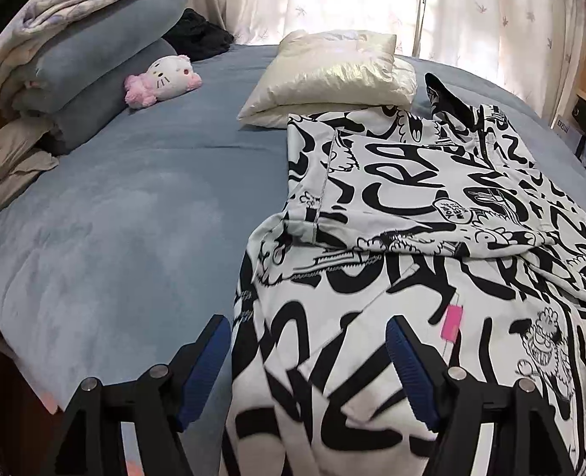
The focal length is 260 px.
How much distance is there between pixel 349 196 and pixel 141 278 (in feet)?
0.795

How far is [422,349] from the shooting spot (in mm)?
79

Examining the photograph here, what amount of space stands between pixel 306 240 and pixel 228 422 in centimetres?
17.1

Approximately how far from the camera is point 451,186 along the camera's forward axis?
0.978 ft

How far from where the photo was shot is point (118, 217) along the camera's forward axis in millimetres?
292

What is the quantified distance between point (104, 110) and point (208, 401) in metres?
0.789

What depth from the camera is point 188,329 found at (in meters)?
0.195

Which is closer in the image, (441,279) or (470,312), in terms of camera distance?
(470,312)

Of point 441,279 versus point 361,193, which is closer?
point 441,279

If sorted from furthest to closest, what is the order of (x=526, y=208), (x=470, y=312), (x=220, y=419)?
(x=526, y=208) → (x=470, y=312) → (x=220, y=419)

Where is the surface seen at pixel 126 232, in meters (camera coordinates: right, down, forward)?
(-0.203, -0.009, 0.273)

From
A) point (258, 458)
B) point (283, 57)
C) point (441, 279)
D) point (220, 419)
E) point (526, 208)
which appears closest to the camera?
point (258, 458)

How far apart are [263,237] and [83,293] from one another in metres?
0.211

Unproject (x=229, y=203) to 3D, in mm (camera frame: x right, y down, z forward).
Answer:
(-75, -41, 304)

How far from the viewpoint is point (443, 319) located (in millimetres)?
181

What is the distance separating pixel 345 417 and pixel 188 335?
136mm

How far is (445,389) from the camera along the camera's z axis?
0.059 meters

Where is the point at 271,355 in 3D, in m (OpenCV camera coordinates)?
(-0.015, 0.075, 0.155)

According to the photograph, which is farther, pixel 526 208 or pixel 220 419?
pixel 526 208

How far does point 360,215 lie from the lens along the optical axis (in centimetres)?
24.6

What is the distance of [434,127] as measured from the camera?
39.2 cm

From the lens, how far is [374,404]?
137 millimetres

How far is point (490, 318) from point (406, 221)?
5.19 inches
